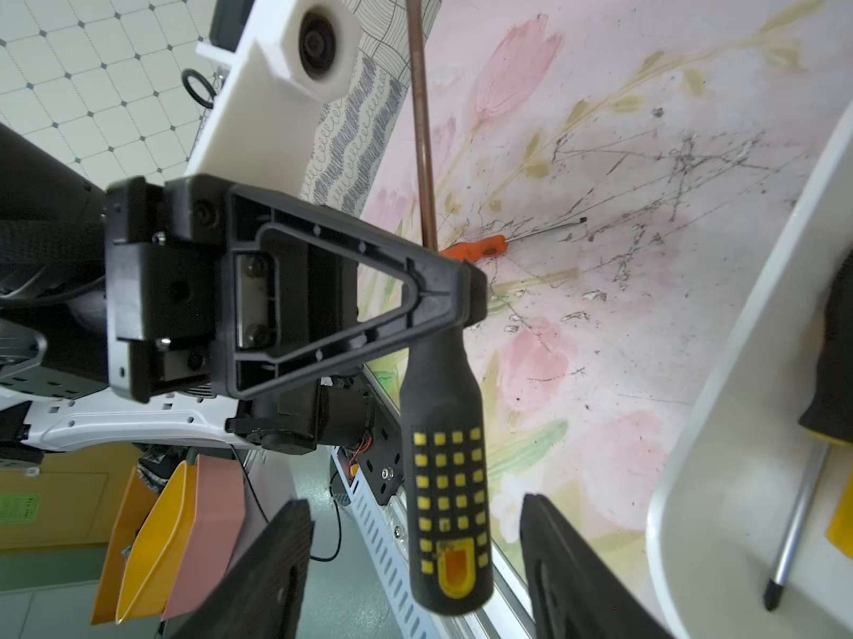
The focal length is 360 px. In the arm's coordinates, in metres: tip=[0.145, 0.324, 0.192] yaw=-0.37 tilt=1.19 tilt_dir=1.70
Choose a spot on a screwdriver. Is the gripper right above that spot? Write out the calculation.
Screwdriver: at (445, 459)
Where the gripper would land: (427, 516)
Gap right in the image ≈ 0.008 m
Gap up in the image ≈ 0.013 m
Image right, in the arm's axes = (cos(yaw), sin(yaw)) = (cos(-0.37), sin(-0.37)) = (0.932, -0.362)
Image up, in the arm's axes = (-sin(yaw), cos(yaw)) = (0.362, 0.932)
Move = gap right × image right + gap up × image up = 0.008 × (0.932, -0.362) + 0.013 × (0.362, 0.932) = (0.012, 0.009) m
New position = tip + move = (0.145, 0.324) + (0.012, 0.009) = (0.157, 0.333) m
Length of the move = √(0.012² + 0.009²) = 0.015 m
Lined up (within 0.02 m)? 0.015 < 0.02, so yes
